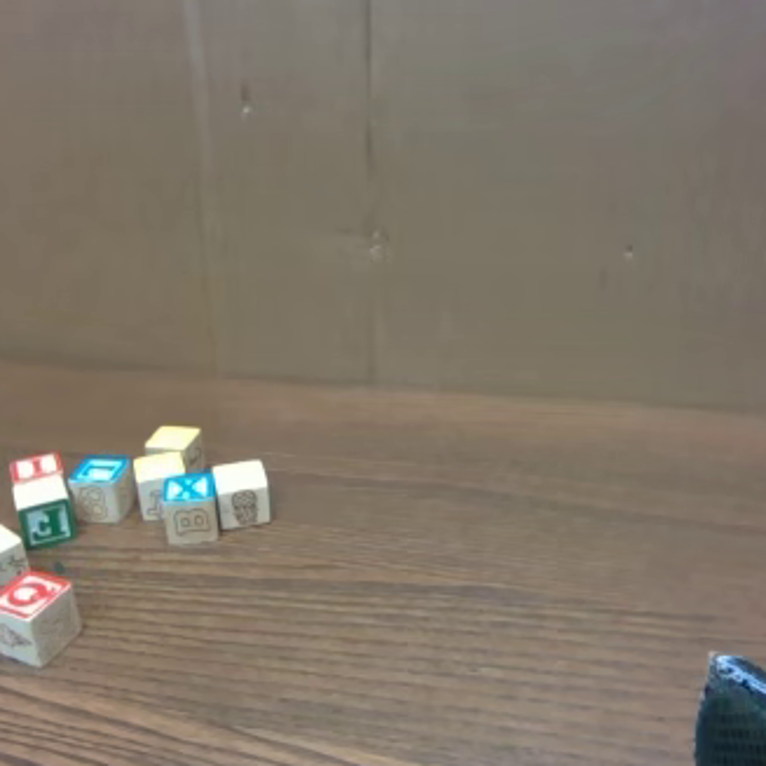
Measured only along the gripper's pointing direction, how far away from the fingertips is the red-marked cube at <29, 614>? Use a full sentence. The forward distance from the fingertips along the approach axis to the red-marked cube at <29, 614> is 8.3 inches.
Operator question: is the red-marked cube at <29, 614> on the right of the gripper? No
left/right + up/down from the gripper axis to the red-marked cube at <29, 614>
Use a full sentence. In the gripper's own frame, pointing the fingers straight at the red-marked cube at <29, 614> calls for a shift of 5.5 inches to the left and 6.3 inches down.
